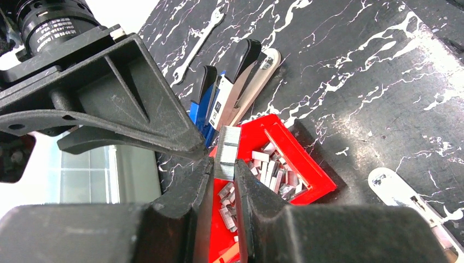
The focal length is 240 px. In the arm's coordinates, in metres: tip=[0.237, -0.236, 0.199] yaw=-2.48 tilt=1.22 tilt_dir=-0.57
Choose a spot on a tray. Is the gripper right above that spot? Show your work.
Tray: at (314, 177)
Spot straight below the gripper: (317, 171)
Offset right in the picture ≈ -0.001 m
Offset up in the picture ≈ -0.007 m
Picture right, in the arm's axes = (cos(yaw), sin(yaw)) = (cos(-2.48), sin(-2.48)) = (-0.789, -0.614)
Picture up, in the arm's axes = (-sin(yaw), cos(yaw)) = (0.614, -0.789)
Move = offset right × picture right + offset up × picture up = -0.001 × (-0.789, -0.614) + (-0.007) × (0.614, -0.789) = (-0.004, 0.006) m
Target = tip + move = (0.237, -0.236) + (-0.004, 0.006) = (0.233, -0.230) m
Distance to move = √((-0.004)² + 0.006²) = 0.007 m
Lined up (within 0.02 m)? 0.007 < 0.02, so yes
